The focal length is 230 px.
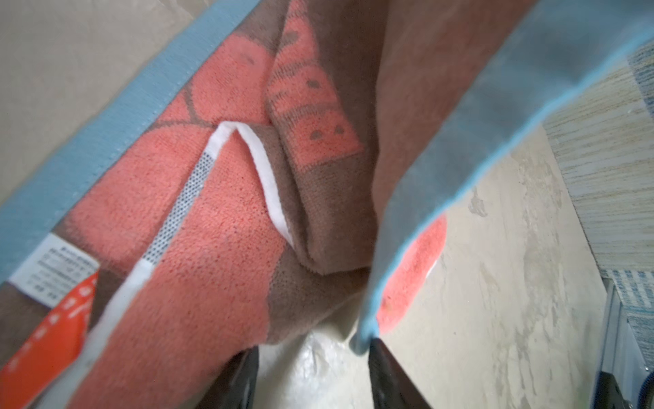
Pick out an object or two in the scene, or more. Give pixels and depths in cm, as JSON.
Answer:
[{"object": "brown towel", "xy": [219, 230], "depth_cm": 9.9}, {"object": "thin printed label", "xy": [53, 269], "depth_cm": 7.5}]

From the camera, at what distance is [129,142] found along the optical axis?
9.2 cm

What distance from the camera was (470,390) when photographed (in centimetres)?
16.6

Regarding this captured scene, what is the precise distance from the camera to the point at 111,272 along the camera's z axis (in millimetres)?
80

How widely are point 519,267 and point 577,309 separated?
15.6 cm

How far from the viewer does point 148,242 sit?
87 mm

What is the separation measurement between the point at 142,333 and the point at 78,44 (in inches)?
4.22

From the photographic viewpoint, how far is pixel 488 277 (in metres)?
0.209

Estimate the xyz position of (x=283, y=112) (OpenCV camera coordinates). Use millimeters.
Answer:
(-15, -39, 113)

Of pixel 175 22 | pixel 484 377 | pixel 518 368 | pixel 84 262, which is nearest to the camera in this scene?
pixel 84 262

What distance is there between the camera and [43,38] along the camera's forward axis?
0.086m

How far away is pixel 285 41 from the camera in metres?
0.119

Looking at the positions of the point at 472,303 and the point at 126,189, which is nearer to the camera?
the point at 126,189

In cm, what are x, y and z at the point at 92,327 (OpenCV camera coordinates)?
(-7.2, 3.9, 7.4)

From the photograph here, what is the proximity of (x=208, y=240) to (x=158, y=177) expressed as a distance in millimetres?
31

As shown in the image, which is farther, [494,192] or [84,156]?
[494,192]

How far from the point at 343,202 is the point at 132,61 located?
11.0 centimetres

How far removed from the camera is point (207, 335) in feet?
0.287
